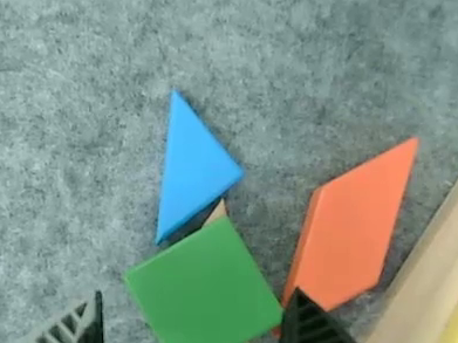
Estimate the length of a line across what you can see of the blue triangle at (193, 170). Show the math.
Real size: about 2.2 cm
Edge pixels: (162, 167), (242, 176)
Size in pixels = sqrt((242 - 162)^2 + (176 - 167)^2) = 81 px
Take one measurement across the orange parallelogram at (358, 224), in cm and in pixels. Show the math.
Real size: about 2.4 cm
Edge pixels: (308, 209), (393, 235)
Size in pixels = sqrt((393 - 308)^2 + (235 - 209)^2) = 89 px
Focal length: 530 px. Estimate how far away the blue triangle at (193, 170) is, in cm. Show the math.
Depth = focal length * real size / size in pixels = 530 * 2.2 / 81 = 14.4 cm
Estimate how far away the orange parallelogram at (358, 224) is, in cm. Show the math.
Depth = focal length * real size / size in pixels = 530 * 2.4 / 89 = 14.3 cm
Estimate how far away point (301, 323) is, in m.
0.118
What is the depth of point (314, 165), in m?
0.157
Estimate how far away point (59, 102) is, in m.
0.152
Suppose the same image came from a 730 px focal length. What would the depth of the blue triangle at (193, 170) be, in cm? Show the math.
Depth = focal length * real size / size in pixels = 730 * 2.2 / 81 = 19.8 cm
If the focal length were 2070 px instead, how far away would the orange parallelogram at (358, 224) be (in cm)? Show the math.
Depth = focal length * real size / size in pixels = 2070 * 2.4 / 89 = 55.8 cm
